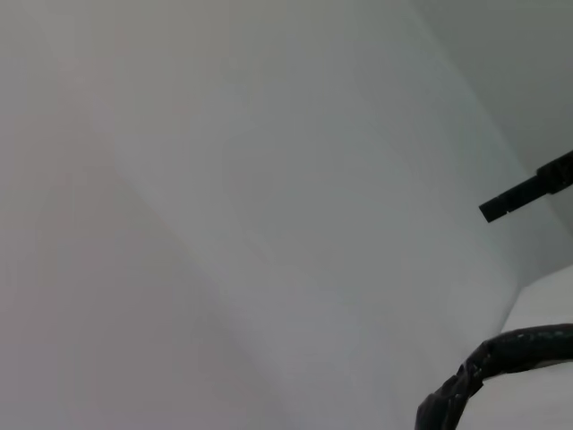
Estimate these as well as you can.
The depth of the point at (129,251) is 406 mm.
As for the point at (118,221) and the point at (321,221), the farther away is the point at (321,221).
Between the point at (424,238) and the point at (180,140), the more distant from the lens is the point at (424,238).
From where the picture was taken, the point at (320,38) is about 722 mm away.
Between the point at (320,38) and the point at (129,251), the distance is 441 mm.
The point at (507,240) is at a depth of 842 mm.
